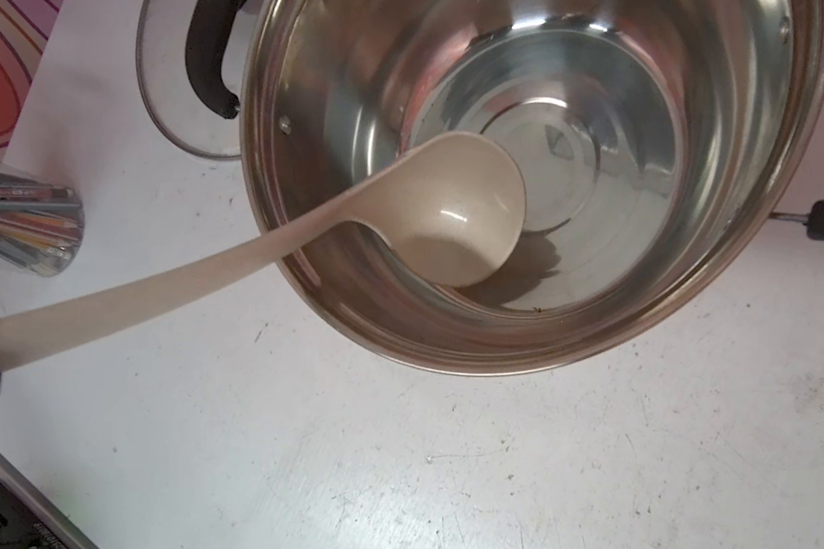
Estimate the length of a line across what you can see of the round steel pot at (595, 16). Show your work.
Physical span ≈ 25.9 cm
Edges: (239, 123), (813, 123)
Span in pixels = 813 − 239 = 574 px
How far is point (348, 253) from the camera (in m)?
0.283
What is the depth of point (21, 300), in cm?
48.9
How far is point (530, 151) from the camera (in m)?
0.339
